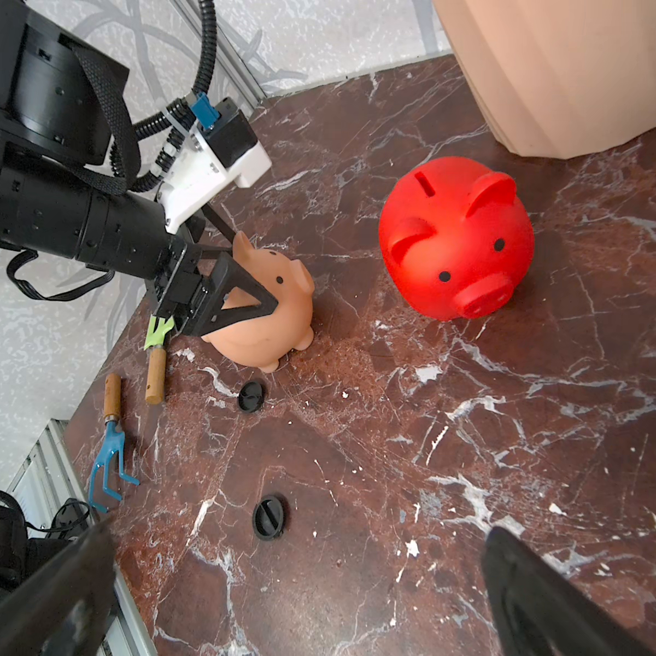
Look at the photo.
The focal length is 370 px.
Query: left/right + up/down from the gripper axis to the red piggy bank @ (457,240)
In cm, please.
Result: 10.4 centimeters to the right, 3.0 centimeters up.
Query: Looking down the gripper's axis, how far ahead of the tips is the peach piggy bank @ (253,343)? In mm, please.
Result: 249 millimeters.
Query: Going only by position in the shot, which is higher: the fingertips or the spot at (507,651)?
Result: The fingertips.
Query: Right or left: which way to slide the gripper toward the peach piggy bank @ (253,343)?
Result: Left.
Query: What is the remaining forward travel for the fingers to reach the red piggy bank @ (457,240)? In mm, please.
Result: 176 millimeters.
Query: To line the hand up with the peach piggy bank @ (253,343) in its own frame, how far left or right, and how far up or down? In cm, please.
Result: 4.2 centimeters to the left, 8.0 centimeters down.
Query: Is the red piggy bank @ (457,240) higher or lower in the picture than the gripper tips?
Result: Higher.
